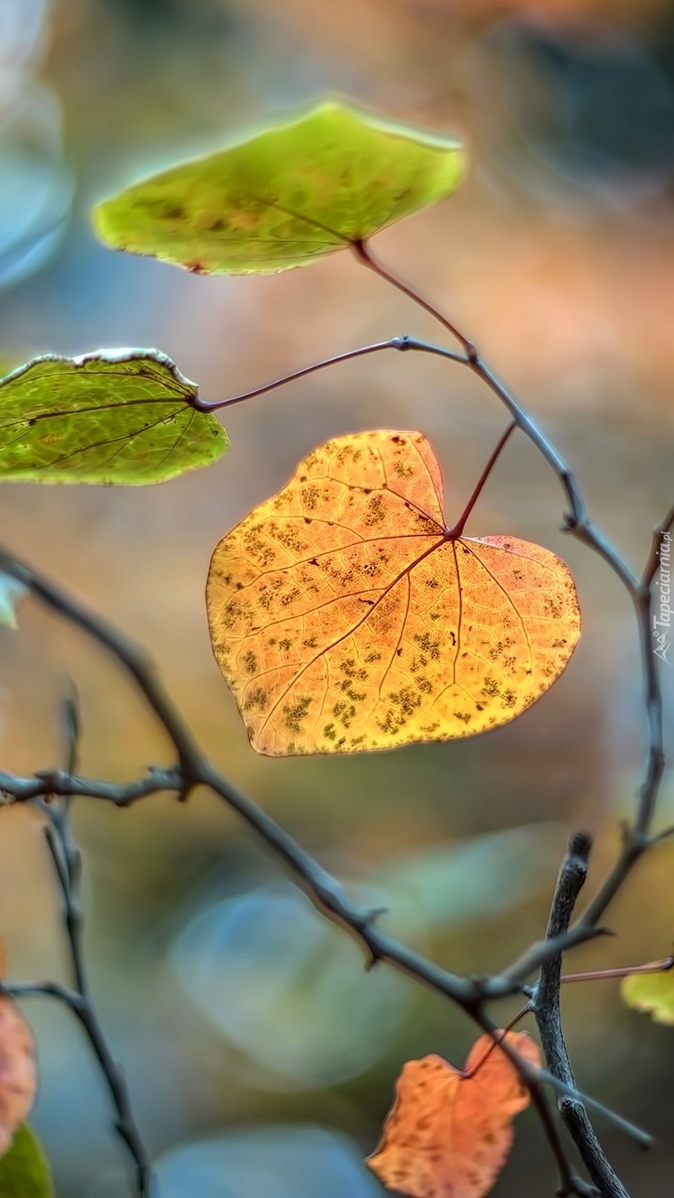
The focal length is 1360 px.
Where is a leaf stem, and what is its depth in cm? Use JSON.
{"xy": [313, 369], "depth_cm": 27.3}
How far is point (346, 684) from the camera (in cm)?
28.0
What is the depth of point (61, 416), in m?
0.26
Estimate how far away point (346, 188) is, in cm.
25.1
